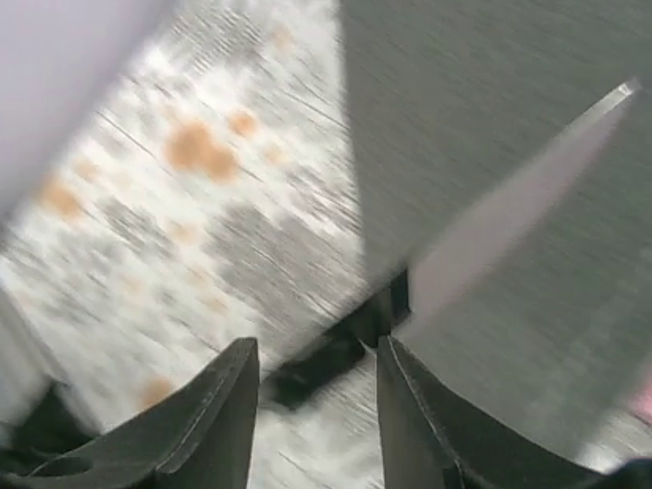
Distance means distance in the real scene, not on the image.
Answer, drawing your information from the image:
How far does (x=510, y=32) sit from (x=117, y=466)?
1.463 ft

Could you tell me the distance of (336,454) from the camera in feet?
1.398

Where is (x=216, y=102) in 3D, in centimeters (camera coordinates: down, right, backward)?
(-12.4, -9.6, -55.0)

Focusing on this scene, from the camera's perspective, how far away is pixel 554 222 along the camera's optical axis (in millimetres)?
405

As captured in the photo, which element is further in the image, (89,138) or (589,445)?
(89,138)

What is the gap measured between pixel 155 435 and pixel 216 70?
51.2cm

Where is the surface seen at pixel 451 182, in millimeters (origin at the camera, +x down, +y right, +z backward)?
(-43, 88, -440)

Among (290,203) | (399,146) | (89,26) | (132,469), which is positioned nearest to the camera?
(132,469)

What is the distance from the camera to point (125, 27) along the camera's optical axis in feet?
2.026

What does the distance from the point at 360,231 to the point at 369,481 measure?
0.176 m

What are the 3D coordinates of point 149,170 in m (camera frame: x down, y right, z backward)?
(-0.067, -0.159, -0.563)

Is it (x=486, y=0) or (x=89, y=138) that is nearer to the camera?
(x=486, y=0)

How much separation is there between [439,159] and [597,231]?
0.119 m

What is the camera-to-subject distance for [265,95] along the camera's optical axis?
0.530 meters

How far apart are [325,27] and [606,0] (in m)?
0.214

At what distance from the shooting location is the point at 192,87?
0.566m

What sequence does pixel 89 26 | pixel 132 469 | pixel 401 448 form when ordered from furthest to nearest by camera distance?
pixel 89 26, pixel 401 448, pixel 132 469

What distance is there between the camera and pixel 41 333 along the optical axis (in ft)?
1.862

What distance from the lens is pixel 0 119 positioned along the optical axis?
59.3 centimetres

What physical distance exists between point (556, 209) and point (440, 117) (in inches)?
4.25

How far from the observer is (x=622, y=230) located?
38.6 cm

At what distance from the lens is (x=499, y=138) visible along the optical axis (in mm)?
434
